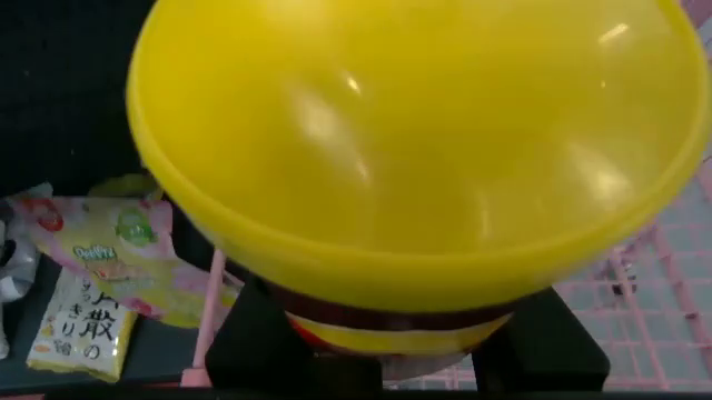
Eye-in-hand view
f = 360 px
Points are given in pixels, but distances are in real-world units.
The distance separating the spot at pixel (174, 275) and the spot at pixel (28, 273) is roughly 35.2 cm.
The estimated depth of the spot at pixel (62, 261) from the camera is 34.5 cm.
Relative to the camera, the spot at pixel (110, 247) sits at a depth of 31.0 cm.
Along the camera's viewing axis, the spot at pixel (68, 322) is 44.2 cm out.
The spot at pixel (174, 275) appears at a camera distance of 32.0 cm.
